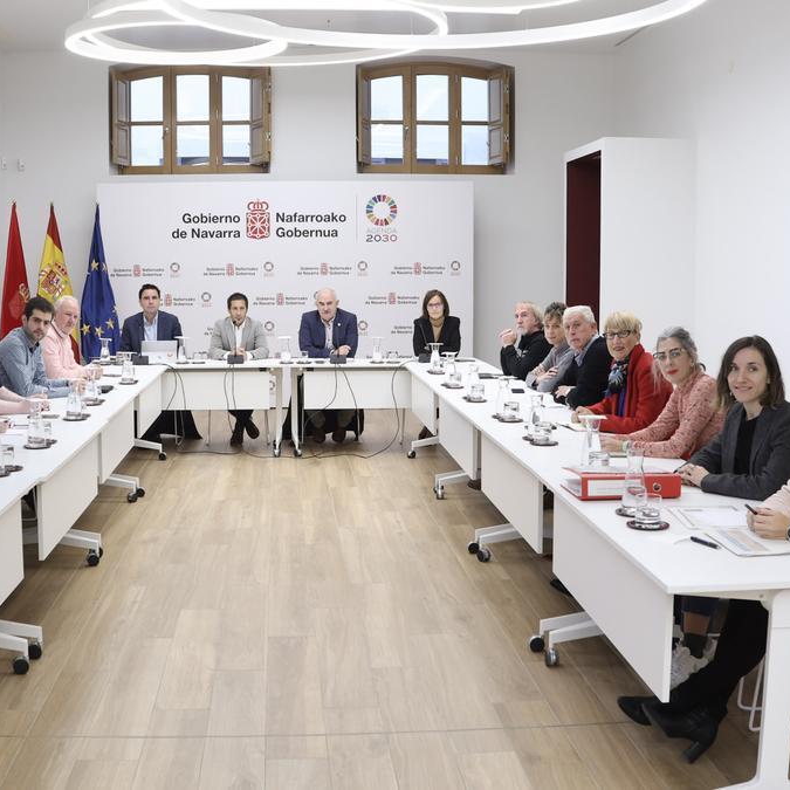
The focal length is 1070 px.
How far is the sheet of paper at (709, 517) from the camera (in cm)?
335.2
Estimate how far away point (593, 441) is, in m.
4.06
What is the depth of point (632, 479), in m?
3.37
